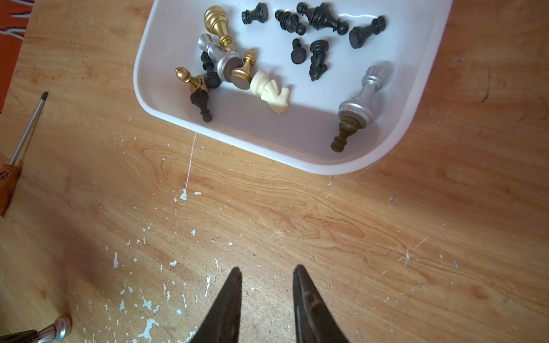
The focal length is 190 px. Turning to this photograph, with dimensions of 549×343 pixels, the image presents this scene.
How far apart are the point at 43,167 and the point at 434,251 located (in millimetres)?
590

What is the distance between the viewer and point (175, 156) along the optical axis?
0.252m

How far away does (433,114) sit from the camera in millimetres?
161

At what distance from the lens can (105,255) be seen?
27.5cm

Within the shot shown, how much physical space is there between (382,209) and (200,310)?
21.3cm

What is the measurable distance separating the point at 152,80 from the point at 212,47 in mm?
75

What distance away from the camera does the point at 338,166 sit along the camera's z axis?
120mm

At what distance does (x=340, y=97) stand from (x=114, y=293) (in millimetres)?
363

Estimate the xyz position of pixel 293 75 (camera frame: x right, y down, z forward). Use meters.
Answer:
(0.027, -0.090, 0.204)

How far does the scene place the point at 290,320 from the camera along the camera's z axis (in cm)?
18.1

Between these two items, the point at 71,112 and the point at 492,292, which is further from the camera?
the point at 71,112

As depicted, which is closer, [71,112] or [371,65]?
[371,65]

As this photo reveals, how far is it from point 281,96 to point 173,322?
0.268m

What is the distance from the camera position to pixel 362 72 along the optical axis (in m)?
0.180

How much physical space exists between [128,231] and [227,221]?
156 millimetres

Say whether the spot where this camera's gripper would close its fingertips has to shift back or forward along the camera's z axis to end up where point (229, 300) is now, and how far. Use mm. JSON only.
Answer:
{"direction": "back", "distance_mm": 23}

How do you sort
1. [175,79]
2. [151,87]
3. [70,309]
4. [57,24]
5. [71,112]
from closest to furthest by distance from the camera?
[151,87] → [175,79] → [70,309] → [71,112] → [57,24]

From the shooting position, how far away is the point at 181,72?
0.210 m

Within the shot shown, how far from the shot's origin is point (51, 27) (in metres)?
0.407

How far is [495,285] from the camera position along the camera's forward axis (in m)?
0.137

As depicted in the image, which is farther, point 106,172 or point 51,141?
point 51,141

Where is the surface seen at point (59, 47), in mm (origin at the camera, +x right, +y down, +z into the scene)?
(-420, -225, 386)

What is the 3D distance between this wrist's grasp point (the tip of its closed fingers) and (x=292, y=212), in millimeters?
100

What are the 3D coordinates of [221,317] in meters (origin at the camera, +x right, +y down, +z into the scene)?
(-0.016, 0.048, 0.065)

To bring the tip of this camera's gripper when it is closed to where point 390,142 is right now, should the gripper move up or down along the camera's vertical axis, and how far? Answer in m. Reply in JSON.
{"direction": "up", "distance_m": 0.064}

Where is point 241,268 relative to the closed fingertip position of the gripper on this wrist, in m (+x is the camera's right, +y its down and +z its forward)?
(-0.029, 0.050, 0.108)

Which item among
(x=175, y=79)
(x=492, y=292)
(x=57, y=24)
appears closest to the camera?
(x=492, y=292)
